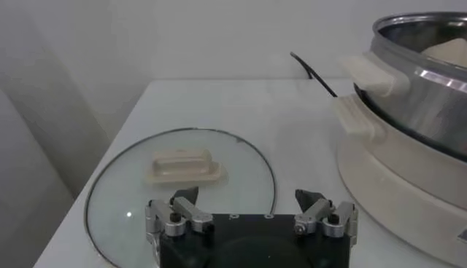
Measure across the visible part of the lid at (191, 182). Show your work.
Physical span: about 28.0 cm
Edges: (86, 231), (259, 152)
Span in the image = sqrt((259 - 86)^2 + (231 - 152)^2) = 190 px
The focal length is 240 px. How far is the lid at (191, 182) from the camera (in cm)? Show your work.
Distance = focal length * physical span / span in the image = 240 * 28.0 / 190 = 35.4 cm
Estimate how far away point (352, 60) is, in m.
0.28
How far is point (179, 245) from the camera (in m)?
0.14
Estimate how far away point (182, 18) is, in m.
0.57
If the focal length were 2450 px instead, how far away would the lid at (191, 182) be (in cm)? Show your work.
Distance = focal length * physical span / span in the image = 2450 * 28.0 / 190 = 361.1 cm
